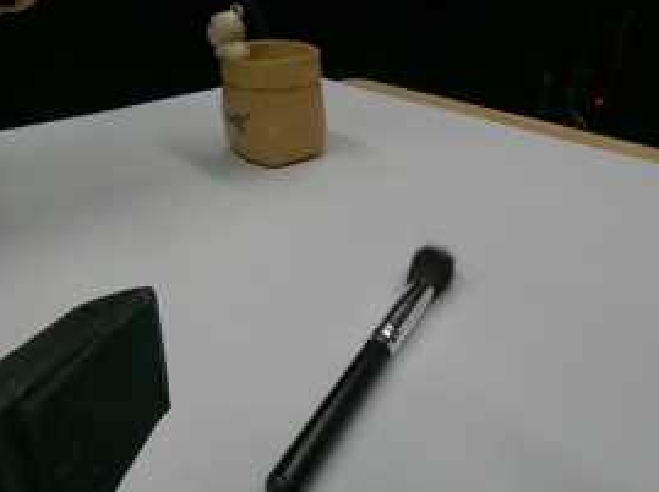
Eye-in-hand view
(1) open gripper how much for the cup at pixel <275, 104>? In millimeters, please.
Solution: Approx. 72 mm.
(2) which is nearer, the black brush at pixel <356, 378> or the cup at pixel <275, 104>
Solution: The black brush.
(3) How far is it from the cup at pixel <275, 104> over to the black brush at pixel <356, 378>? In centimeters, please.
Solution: Approx. 25.1 cm.
